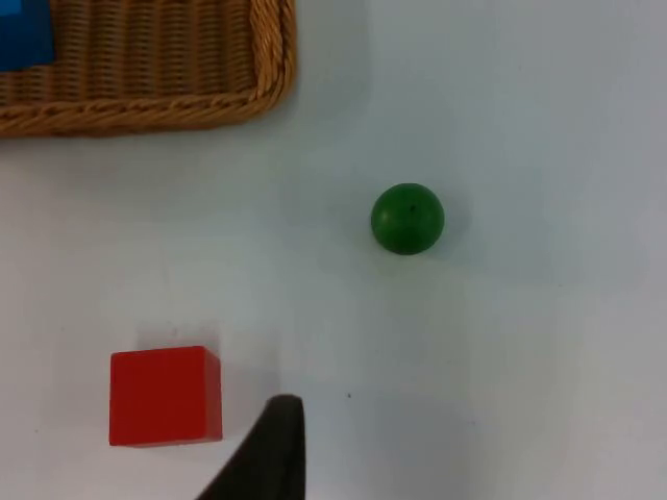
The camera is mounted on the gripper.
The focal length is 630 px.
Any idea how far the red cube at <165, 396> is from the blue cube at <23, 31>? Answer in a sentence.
The red cube at <165, 396> and the blue cube at <23, 31> sit about 24.5 centimeters from each other.
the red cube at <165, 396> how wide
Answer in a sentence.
To fit around the red cube at <165, 396>, the fingers should spread 6.2 centimeters.
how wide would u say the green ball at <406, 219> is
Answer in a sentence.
The true width of the green ball at <406, 219> is 4.4 centimeters.
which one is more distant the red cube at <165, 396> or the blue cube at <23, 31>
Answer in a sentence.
Of the red cube at <165, 396> and the blue cube at <23, 31>, the one with the larger depth is the blue cube.
